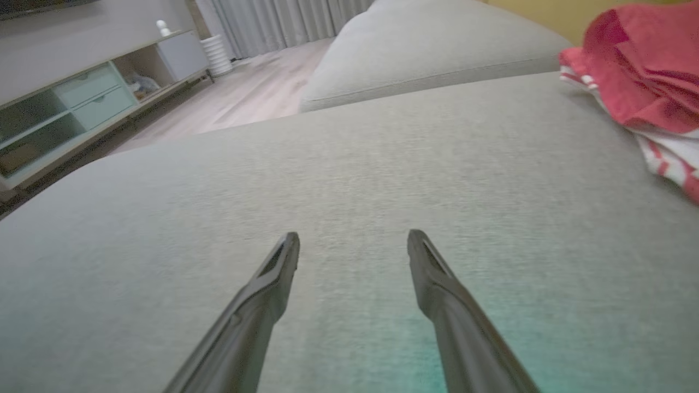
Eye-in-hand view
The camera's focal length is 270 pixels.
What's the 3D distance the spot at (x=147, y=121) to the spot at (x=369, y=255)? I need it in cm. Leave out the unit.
268.2
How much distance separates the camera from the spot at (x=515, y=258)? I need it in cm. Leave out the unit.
12.8
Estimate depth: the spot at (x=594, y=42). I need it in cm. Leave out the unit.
19.1
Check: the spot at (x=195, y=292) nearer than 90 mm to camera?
nope
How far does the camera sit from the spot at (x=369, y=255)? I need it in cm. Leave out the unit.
14.7
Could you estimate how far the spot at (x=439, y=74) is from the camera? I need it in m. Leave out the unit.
0.471
